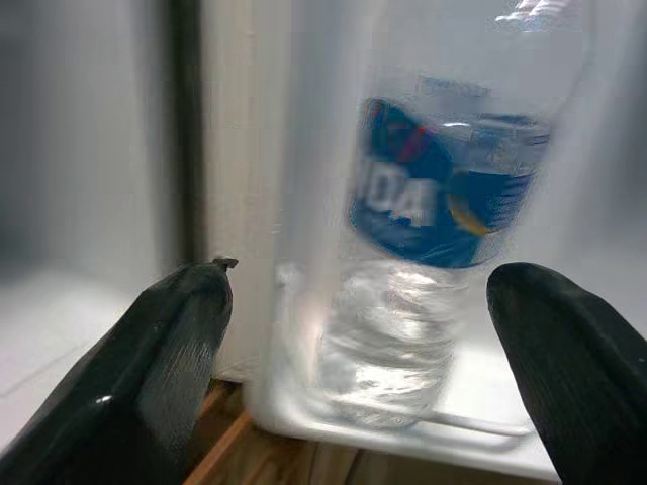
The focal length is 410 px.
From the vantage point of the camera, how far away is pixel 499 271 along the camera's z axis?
9.6 centimetres

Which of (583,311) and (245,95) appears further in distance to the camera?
(245,95)

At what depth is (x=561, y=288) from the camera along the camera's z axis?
0.078m

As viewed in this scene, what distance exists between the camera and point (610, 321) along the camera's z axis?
0.223ft

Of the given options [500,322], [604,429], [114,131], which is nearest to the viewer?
[604,429]

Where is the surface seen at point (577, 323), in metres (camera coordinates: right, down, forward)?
(0.042, 0.014, 0.069)

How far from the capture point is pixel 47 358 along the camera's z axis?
0.768 feet

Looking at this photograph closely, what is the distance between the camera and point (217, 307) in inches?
3.46

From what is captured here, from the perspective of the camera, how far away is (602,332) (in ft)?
0.216

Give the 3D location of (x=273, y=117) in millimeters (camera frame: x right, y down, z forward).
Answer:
(-20, -49, 161)

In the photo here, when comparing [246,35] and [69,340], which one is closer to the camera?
[246,35]

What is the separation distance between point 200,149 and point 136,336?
146 millimetres

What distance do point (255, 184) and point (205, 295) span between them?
10.0cm

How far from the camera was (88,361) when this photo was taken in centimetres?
6.1

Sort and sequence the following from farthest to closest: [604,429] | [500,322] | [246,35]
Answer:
[246,35] → [500,322] → [604,429]

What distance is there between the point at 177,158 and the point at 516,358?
0.177 m

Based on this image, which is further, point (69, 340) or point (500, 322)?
point (69, 340)

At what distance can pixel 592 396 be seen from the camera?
0.065 meters

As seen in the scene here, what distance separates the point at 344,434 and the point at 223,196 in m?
0.126

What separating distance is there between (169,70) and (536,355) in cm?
18.2

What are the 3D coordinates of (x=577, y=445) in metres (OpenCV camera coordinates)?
(0.041, 0.033, 0.067)

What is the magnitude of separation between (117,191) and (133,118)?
0.047 metres

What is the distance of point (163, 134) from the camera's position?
199 millimetres
